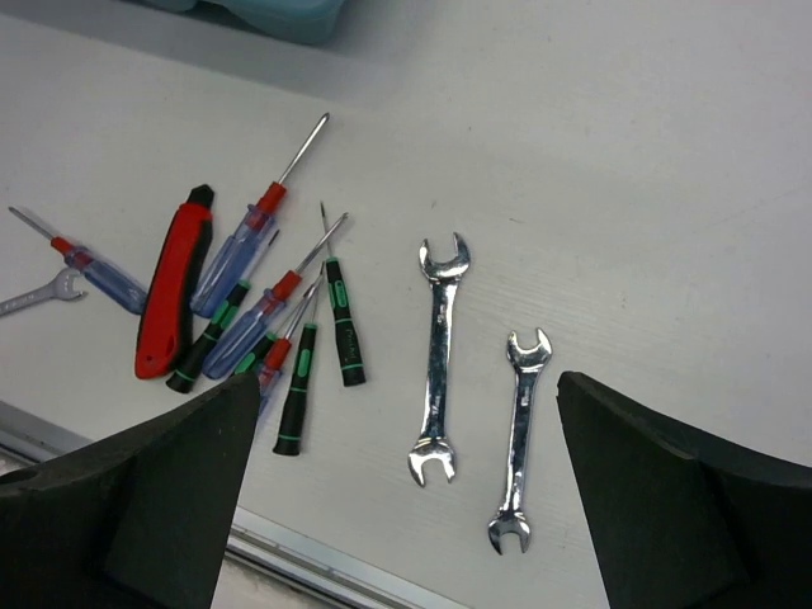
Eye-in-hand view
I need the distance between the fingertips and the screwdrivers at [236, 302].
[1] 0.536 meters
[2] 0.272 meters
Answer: 2
